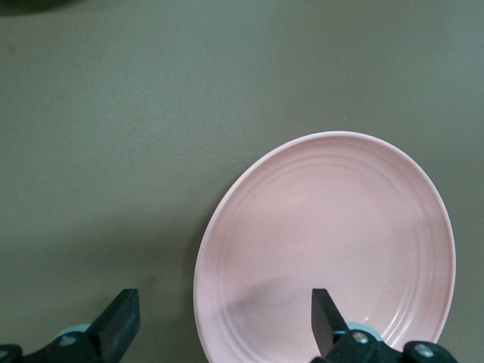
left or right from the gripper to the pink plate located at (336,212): Right
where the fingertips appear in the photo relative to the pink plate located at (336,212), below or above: Below
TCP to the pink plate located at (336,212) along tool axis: 5.8 centimeters
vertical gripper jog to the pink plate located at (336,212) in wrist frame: Up by 3.7 centimeters
